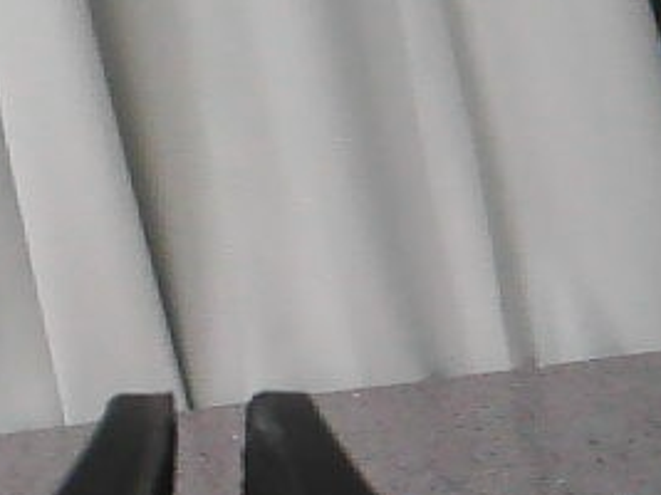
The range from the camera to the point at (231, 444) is 80.9 centimetres.
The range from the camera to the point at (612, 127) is 81.5 centimetres.
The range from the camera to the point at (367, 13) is 80.5 centimetres.
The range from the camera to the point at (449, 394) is 84.4 centimetres.
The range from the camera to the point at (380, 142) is 83.1 centimetres.
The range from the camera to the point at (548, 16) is 79.8 centimetres.
